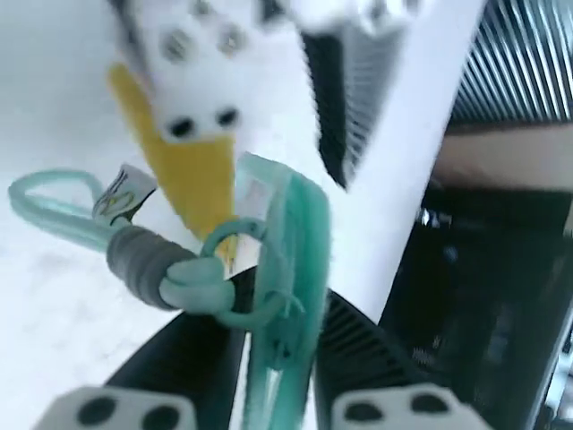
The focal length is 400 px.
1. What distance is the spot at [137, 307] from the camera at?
11.4 inches.
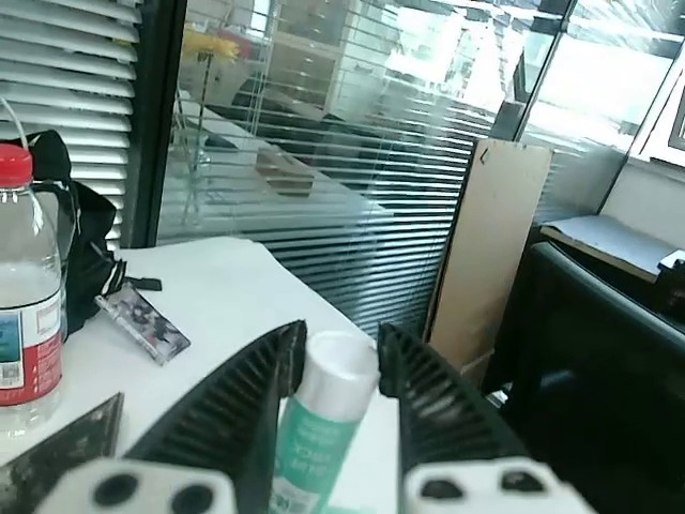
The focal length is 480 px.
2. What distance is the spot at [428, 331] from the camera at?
44.9 inches.
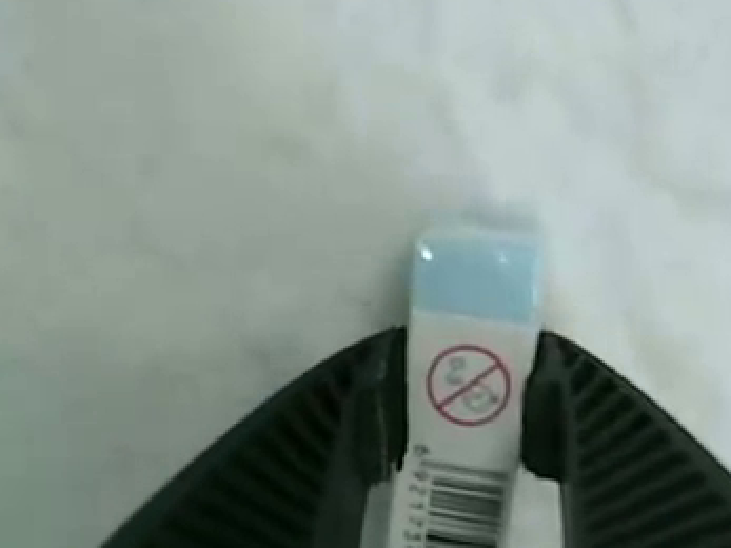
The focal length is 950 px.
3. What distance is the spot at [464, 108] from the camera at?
5.4 inches.
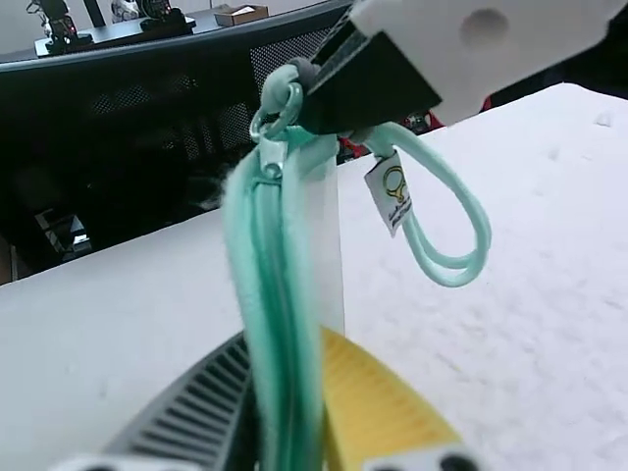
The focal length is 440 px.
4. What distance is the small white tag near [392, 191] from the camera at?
8.3 inches.
